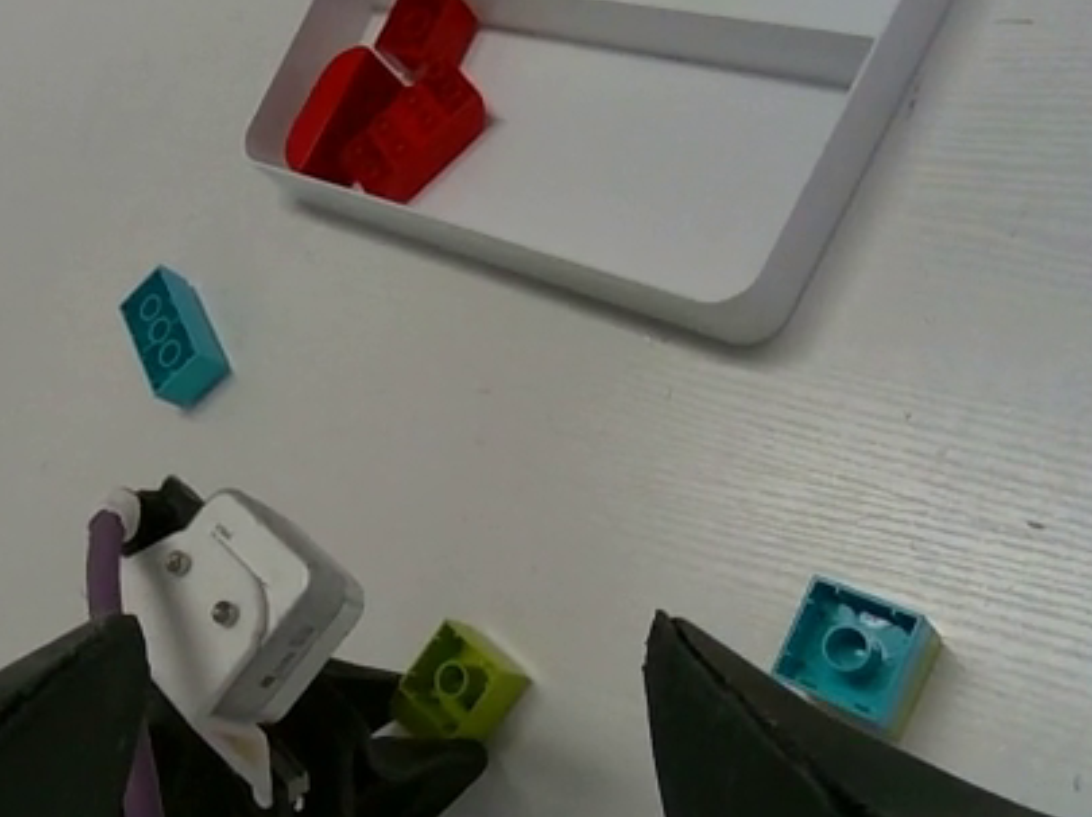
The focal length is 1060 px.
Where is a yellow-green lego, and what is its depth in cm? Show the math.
Location: (459, 688)
Endpoints: (417, 661), (499, 723)
Span in pixels = √((499 − 417)² + (723 − 661)²) = 103 px
Actual span ≈ 3.7 cm
Distance from the camera = focal length × actual span / span in pixels = 1060 × 3.7 / 103 = 38.1 cm
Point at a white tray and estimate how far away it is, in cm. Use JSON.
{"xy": [670, 157], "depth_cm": 40.3}
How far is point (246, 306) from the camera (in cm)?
50.9
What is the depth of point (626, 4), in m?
0.40
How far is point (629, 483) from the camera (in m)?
0.38
